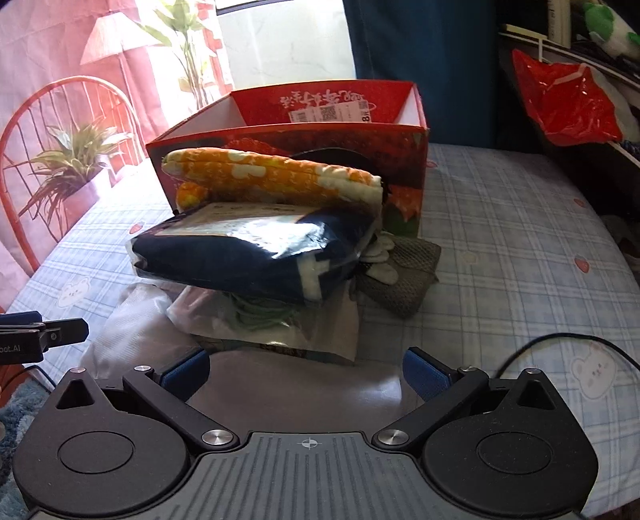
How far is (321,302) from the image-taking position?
15.4 centimetres

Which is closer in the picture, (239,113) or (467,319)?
(467,319)

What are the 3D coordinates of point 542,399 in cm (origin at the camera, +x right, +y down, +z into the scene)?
(7.1, 3.6, 6.3)

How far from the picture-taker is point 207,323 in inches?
8.18

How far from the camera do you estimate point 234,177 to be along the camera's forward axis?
0.199 m

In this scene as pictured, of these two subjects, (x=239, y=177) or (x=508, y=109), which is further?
(x=508, y=109)

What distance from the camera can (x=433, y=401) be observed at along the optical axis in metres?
0.069

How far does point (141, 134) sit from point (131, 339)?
26.36 inches

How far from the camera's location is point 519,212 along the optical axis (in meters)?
0.314

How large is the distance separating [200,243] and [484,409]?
15.5 cm

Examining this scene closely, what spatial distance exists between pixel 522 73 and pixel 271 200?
38.1 centimetres

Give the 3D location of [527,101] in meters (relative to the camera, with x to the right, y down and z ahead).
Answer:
(0.308, -0.249, 0.273)

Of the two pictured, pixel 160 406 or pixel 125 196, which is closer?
pixel 160 406

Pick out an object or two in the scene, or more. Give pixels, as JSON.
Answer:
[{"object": "clear packet", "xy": [279, 324]}, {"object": "window", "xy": [279, 36]}]

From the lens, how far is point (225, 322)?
0.205 meters

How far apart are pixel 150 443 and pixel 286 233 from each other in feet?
0.411

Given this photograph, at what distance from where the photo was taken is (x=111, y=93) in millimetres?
486

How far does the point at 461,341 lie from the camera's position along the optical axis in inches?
8.52
